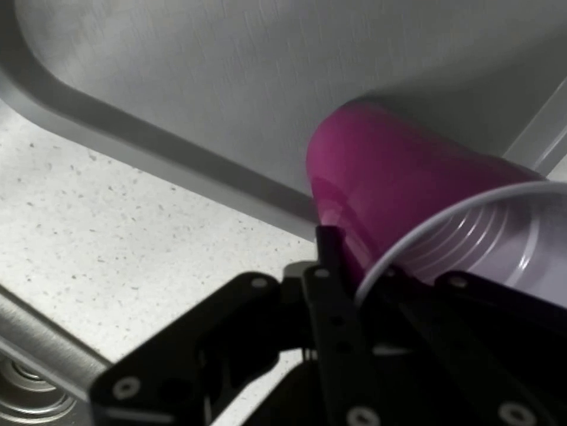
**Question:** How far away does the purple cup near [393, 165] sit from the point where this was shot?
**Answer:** 15.0 cm.

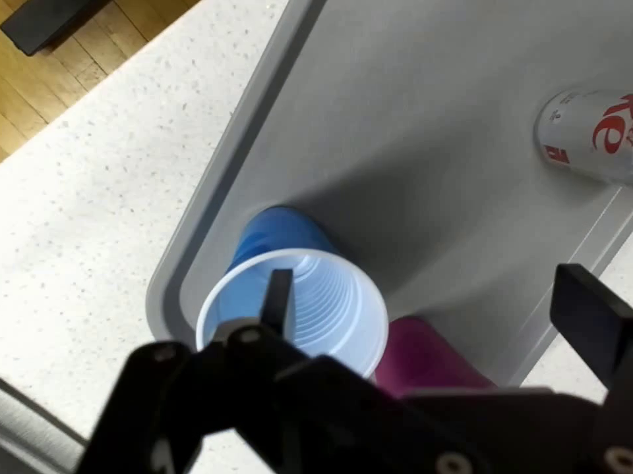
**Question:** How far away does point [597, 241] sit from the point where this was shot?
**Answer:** 37.7 cm.

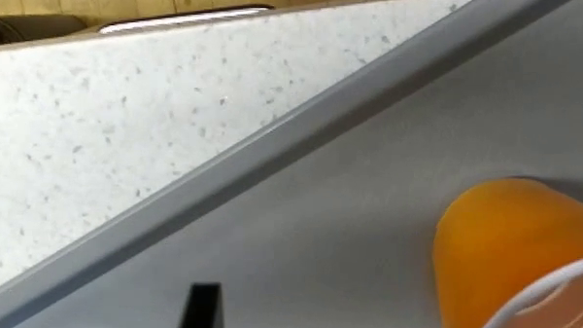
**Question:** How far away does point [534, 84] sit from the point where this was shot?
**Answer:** 27.0 cm.

